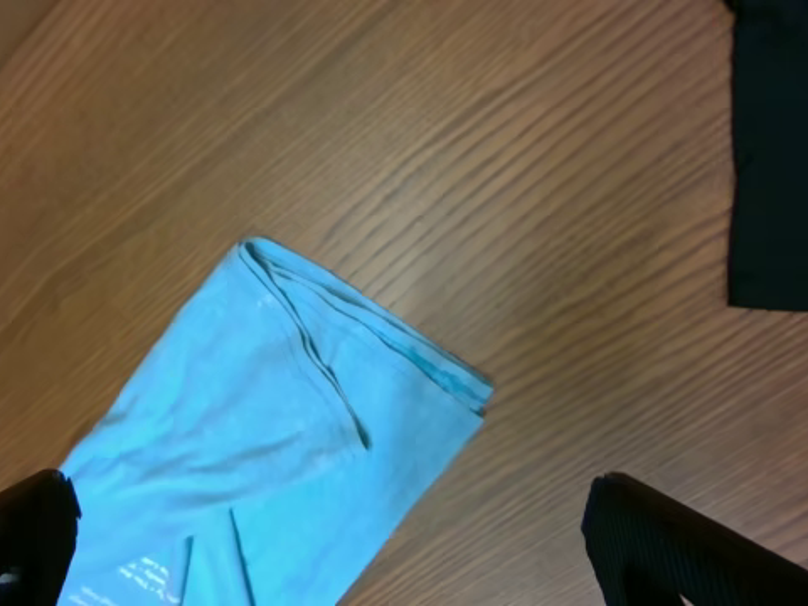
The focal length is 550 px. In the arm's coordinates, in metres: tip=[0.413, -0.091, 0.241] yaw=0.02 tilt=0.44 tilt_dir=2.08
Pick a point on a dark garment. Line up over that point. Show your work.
Dark garment: at (800, 270)
Going straight down, the gripper lands at: (419, 341)
Gap right in the picture ≈ 0.198 m
Gap up in the picture ≈ 0.044 m
Picture right, in the arm's axes = (cos(yaw), sin(yaw)) = (cos(0.02), sin(0.02)) = (1.000, 0.020)
Picture up, in the arm's axes = (-sin(yaw), cos(yaw)) = (-0.020, 1.000)
Move = gap right × picture right + gap up × picture up = 0.198 × (1.000, 0.020) + 0.044 × (-0.020, 1.000) = (0.197, 0.048) m
Target = tip + move = (0.413, -0.091) + (0.197, 0.048) = (0.610, -0.043) m
Distance to move = √(0.197² + 0.048²) = 0.203 m
Lined up before moving (within 0.02 m)? 0.203 ≥ 0.02, so no
